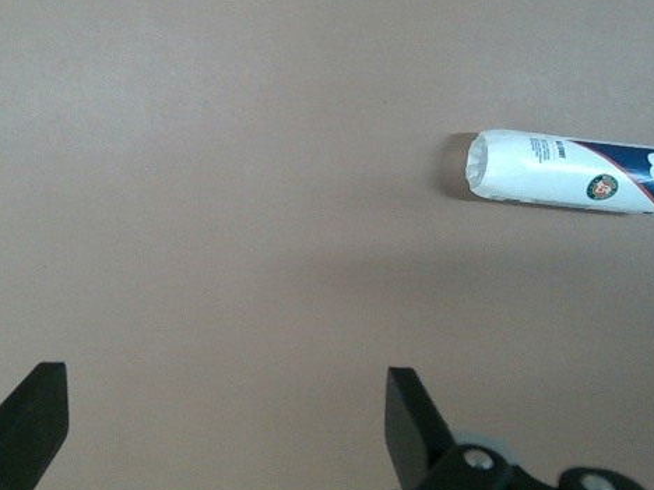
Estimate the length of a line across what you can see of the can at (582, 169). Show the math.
True size ~ 6.9 cm
Opposite edges: (579, 206), (586, 140)
Apparent size = sqrt((586 - 579)**2 + (206 - 140)**2) = 66 px
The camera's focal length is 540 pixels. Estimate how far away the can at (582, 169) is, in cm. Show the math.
Distance from the camera = focal length * true size / apparent size = 540 * 6.9 / 66 = 56.5 cm
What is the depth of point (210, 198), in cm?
62.8
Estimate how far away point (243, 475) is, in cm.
66.1
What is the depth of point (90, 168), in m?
0.627
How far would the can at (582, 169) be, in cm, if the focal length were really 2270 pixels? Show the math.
Distance from the camera = focal length * true size / apparent size = 2270 * 6.9 / 66 = 237.3 cm
